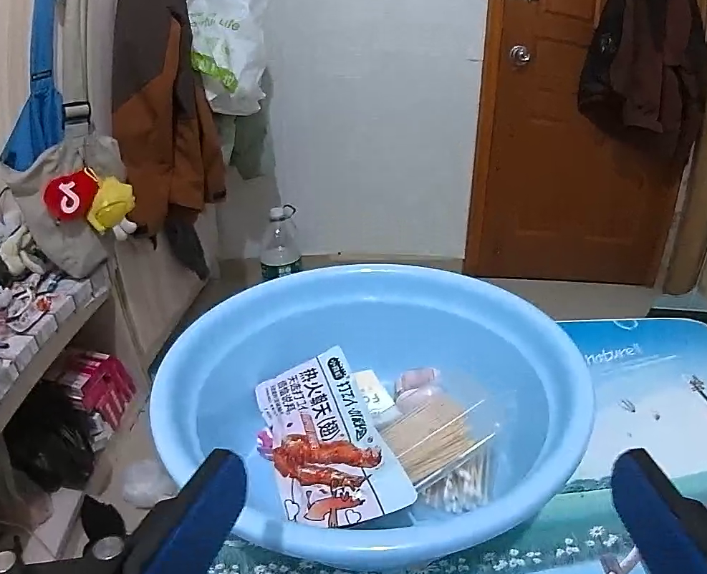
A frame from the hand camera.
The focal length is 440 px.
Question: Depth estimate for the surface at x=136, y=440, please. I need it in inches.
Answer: About 41.4 inches

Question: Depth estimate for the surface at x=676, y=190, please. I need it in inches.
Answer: About 58.8 inches

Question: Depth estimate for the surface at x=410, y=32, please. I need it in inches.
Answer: About 54.1 inches

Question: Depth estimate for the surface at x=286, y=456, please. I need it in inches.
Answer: About 10.2 inches

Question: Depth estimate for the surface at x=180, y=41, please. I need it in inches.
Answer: About 33.4 inches

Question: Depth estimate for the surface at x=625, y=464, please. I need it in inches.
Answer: About 3.4 inches

